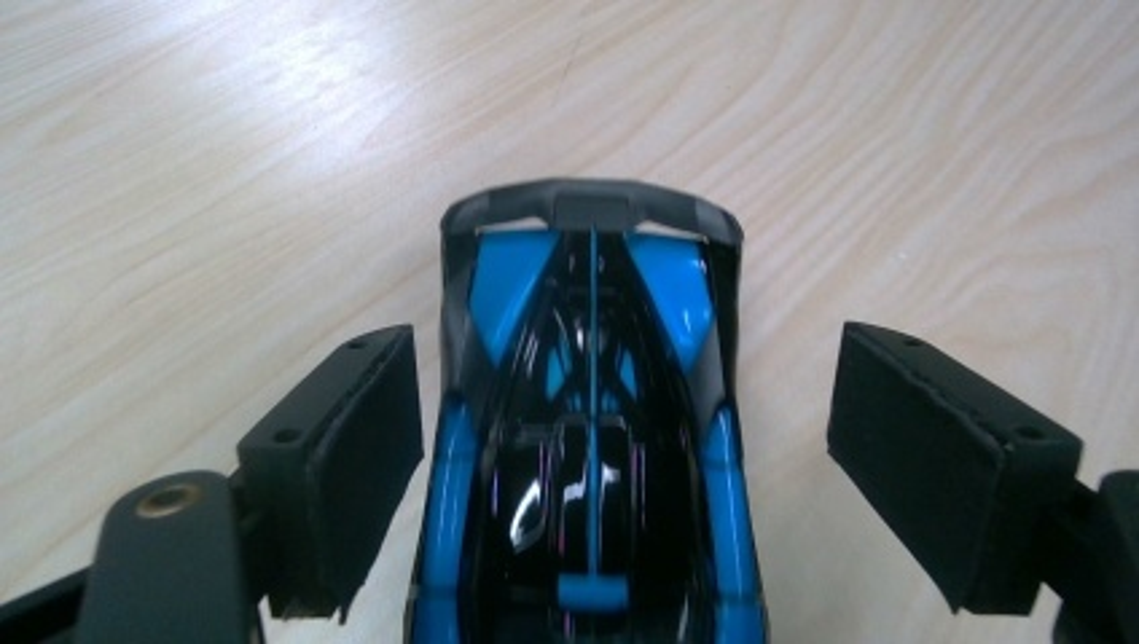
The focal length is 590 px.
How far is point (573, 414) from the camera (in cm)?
11.2
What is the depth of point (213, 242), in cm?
16.6
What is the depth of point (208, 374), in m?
0.147
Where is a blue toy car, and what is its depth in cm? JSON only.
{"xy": [586, 546], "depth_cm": 10.0}
